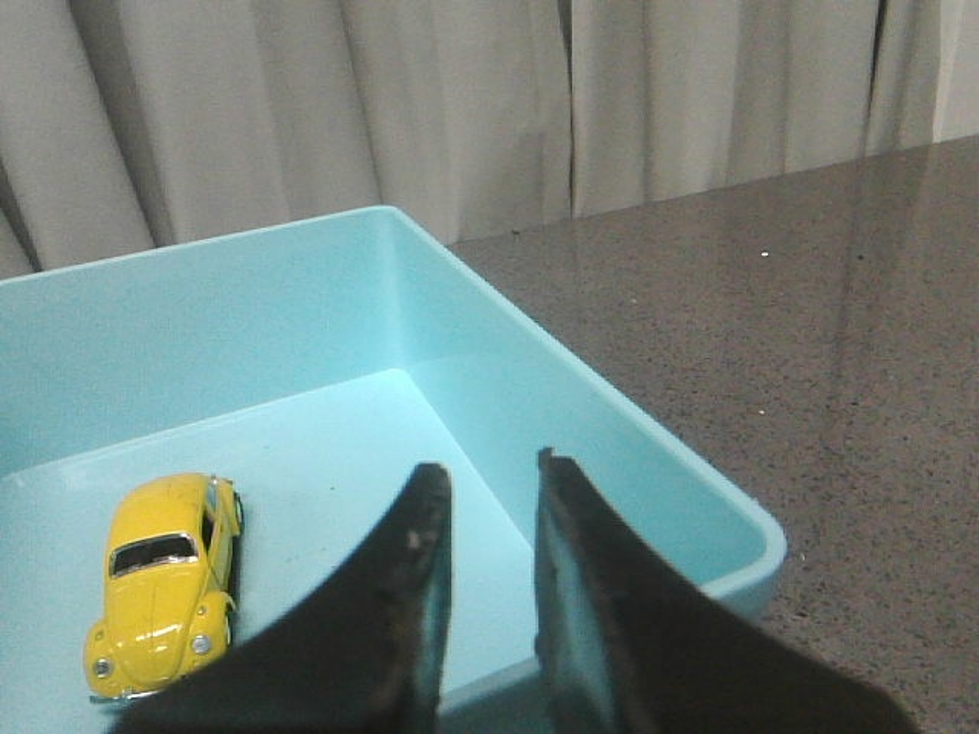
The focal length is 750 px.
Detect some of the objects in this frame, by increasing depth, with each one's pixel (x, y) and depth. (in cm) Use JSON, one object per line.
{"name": "yellow toy car", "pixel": [169, 603], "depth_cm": 26.2}
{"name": "light blue plastic bin", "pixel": [309, 366], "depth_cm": 42.1}
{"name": "gray curtain", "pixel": [127, 126], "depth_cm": 54.9}

